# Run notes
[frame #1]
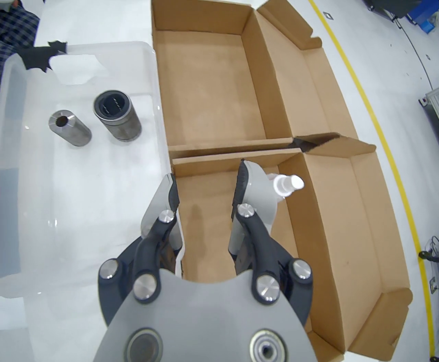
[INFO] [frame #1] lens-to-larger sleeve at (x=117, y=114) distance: 0.223 m.
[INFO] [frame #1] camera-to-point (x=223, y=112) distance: 0.333 m.
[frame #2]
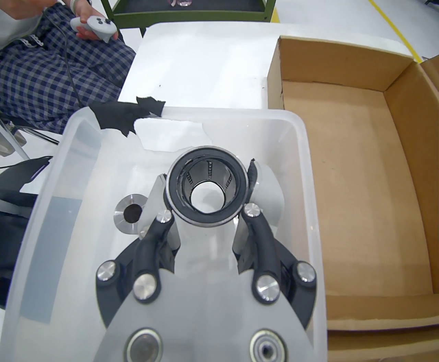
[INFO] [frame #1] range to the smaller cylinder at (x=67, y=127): 0.228 m.
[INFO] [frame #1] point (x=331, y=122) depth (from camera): 0.401 m.
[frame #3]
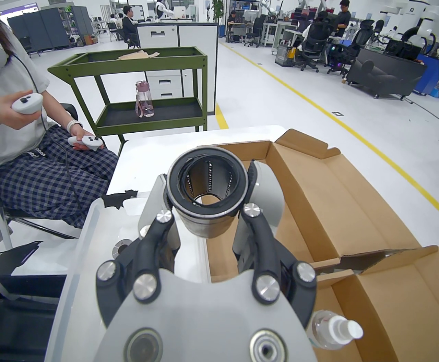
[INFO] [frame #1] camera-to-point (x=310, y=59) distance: 0.437 m.
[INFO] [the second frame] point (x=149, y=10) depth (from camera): 0.687 m.
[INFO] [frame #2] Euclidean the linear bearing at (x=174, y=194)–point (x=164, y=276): 0.048 m.
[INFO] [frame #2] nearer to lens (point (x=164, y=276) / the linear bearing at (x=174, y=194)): Point (x=164, y=276).
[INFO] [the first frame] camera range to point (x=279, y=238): 0.298 m.
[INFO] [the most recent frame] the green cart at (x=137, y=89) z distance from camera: 0.998 m.
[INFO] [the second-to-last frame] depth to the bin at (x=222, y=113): 0.133 m.
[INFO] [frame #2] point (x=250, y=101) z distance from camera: 0.261 m.
